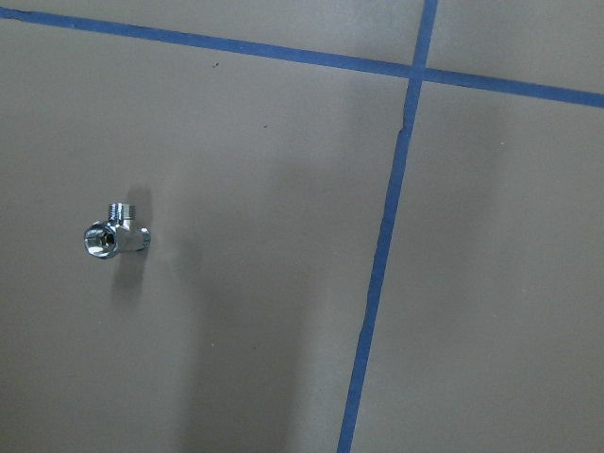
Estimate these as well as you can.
what is distance of pixel 44,422 to the camera
In millimetres, please. Answer in JSON.
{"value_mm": 369}
What's the range from the camera to pixel 412,347? In millimetres, please. Answer in JSON.
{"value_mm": 341}
Please report the distance between the lens and pixel 213,243. In millimetres, please. Answer in JSON.
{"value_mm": 356}
Distance of pixel 291,142 from camera < 580 millimeters? Answer in JSON.
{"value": true}
Depth estimate for pixel 54,342, please. In millimetres, please. Answer in JSON.
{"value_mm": 369}
How much distance separates the camera from pixel 493,43? In millimetres, please. Answer in JSON.
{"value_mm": 337}
How far from the camera would you say pixel 444,327 is? In millimetres, please. Answer in JSON.
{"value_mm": 338}
